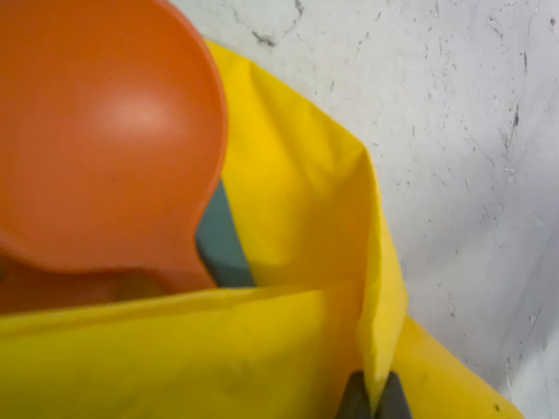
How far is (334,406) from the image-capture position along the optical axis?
0.291 ft

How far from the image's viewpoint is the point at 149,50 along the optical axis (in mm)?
69

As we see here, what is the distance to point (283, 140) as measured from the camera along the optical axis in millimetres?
93

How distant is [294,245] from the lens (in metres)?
0.095

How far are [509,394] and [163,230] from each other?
0.162 meters

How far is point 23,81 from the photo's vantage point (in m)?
0.062

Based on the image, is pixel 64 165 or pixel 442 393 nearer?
pixel 64 165

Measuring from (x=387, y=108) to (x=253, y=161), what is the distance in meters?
0.059

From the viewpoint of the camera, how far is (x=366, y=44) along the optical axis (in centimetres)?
12.5

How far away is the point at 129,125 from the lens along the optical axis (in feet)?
0.231

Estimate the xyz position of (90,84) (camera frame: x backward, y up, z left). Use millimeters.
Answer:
(-66, 17, 26)

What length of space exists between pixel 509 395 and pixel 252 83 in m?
0.161

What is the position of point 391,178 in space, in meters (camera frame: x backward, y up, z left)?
(-0.129, 0.010, -0.036)

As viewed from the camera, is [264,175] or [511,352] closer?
[264,175]

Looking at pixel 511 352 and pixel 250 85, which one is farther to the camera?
pixel 511 352

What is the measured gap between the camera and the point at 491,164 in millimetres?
167

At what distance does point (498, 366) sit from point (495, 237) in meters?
0.049
